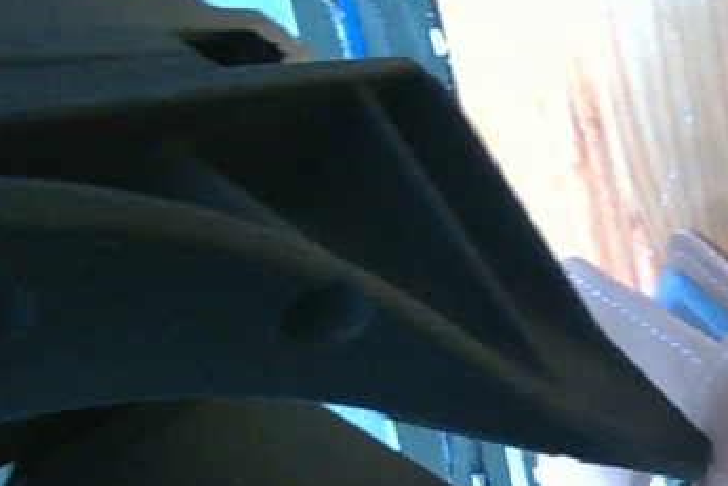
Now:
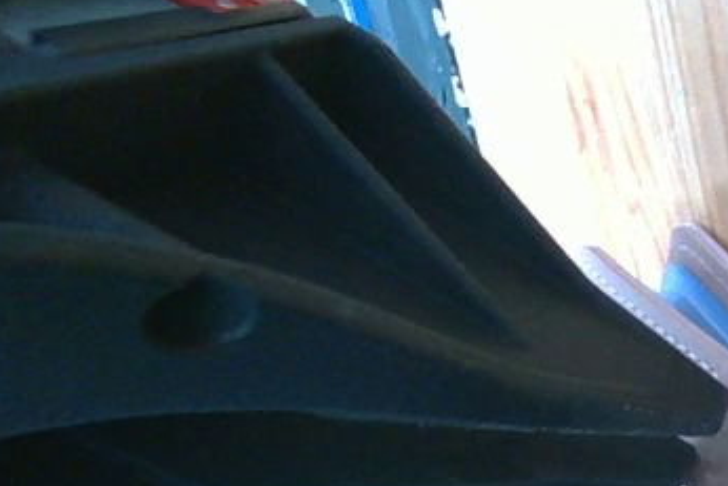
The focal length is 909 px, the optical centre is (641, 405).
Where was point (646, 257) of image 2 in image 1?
[644, 268]
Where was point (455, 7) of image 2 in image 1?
[454, 29]
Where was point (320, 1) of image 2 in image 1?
[312, 17]
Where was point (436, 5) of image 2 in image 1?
[436, 25]
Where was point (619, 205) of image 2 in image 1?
[619, 218]
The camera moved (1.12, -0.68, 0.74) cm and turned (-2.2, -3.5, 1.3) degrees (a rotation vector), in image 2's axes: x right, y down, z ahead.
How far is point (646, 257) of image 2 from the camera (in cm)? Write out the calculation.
Match in image 1: (644, 268)
Lens distortion: small
With the camera's turn undone = (644, 268) rotated by (2.2, 3.5, -1.3) degrees = (696, 231)
Disparity in x = 696 − 646 = 50 px
Pixels from centre = 696 − 641 = 55 px
Depth = (focal length × move right − pixels from centre × move ahead) / disparity = (909 × 1.12 − 55 × 0.74) / 50 = (1018.08 − 40.7) / 50 = 977.38 / 50 = 19.5 cm
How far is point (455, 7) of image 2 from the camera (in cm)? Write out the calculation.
Match in image 1: (454, 29)
Lens distortion: small
With the camera's turn undone = (454, 29) rotated by (2.2, 3.5, -1.3) degrees = (500, -4)
Disparity in x = 500 − 455 = 45 px
Pixels from centre = 500 − 641 = -141 px
Depth = (focal length × move right − pixels from centre × move ahead) / disparity = (909 × 1.12 − (-141) × 0.74) / 45 = (1018.08 − (-104.34)) / 45 = 1122.42 / 45 = 24.9 cm
